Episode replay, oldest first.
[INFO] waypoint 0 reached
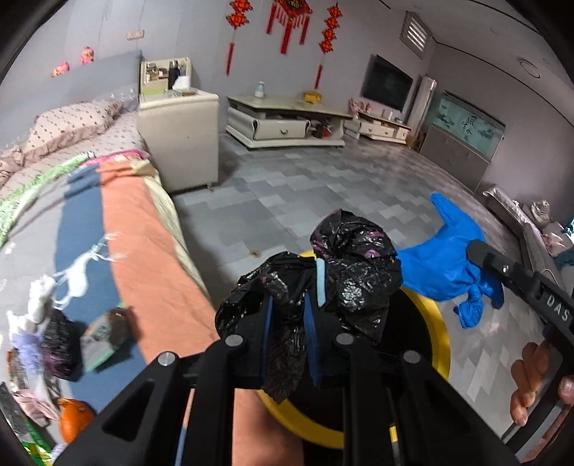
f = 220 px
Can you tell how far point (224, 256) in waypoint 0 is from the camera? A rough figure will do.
98 cm
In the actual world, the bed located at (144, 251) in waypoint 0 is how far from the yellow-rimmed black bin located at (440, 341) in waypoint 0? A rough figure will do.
45 cm
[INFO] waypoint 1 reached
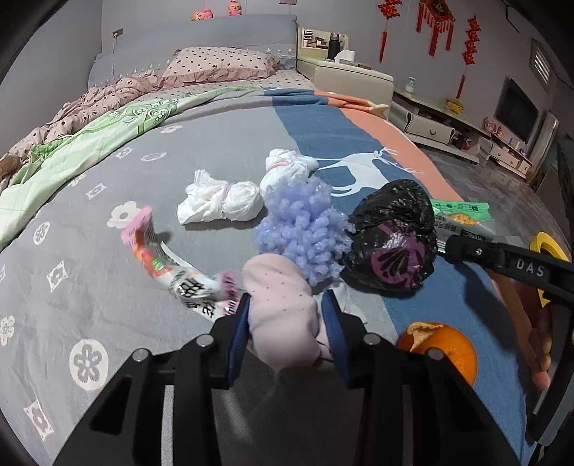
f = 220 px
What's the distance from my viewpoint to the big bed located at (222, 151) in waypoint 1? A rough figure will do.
29 cm
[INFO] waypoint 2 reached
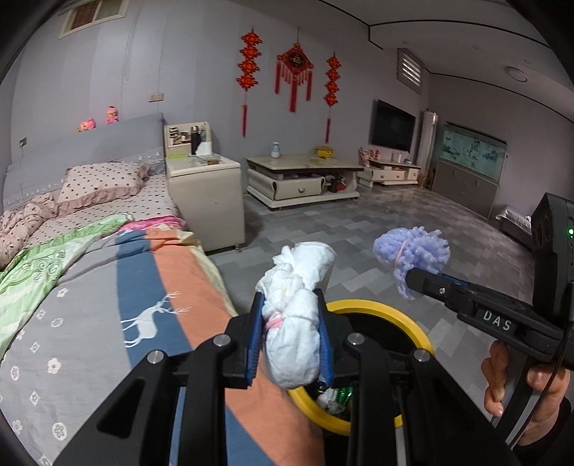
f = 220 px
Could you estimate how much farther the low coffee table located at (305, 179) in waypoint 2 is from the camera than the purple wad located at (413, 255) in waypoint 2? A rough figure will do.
204 cm
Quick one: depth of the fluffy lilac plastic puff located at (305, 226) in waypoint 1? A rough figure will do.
12 cm
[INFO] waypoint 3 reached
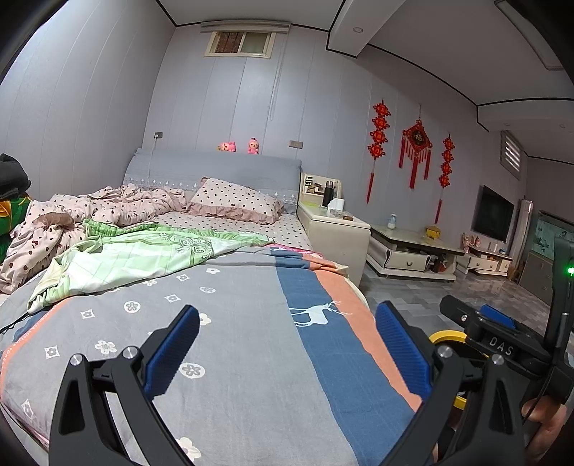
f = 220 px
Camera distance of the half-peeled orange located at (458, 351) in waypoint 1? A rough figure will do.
8 cm
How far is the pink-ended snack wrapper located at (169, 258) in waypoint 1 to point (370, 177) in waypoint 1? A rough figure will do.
22 cm
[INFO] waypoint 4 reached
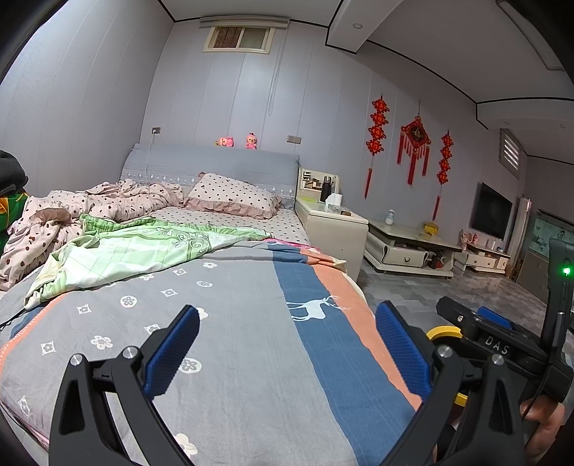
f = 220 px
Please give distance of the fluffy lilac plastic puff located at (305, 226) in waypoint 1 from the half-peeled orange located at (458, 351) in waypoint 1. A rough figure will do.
11 cm
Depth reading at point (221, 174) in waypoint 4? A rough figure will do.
206 cm
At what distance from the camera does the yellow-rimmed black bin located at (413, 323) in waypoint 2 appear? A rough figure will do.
37 cm
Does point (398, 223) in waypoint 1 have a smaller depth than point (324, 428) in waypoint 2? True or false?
True
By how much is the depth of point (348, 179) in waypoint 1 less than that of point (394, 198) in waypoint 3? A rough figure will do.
239 cm
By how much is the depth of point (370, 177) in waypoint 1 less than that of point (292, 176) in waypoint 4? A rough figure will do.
196 cm
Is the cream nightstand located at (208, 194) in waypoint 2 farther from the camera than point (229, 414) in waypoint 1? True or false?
True
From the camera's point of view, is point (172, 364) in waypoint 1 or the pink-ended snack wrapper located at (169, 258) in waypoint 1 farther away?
The pink-ended snack wrapper located at (169, 258) in waypoint 1
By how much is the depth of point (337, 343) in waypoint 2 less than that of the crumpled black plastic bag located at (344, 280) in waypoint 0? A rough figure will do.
3 cm
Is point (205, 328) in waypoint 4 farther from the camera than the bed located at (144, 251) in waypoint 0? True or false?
True
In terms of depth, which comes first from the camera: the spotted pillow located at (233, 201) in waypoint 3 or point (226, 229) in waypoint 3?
Point (226, 229) in waypoint 3
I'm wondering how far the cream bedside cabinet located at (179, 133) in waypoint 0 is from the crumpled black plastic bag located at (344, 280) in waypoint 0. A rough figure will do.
121 cm
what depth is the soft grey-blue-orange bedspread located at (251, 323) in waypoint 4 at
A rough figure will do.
47 cm
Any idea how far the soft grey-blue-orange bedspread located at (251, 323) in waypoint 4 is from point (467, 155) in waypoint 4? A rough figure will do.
399 cm
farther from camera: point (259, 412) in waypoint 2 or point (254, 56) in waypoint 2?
Point (254, 56) in waypoint 2
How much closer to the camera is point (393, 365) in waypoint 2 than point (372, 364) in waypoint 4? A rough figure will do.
30 cm
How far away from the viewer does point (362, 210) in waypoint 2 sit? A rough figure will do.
242 cm
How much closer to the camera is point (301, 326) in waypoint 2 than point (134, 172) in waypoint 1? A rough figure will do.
17 cm
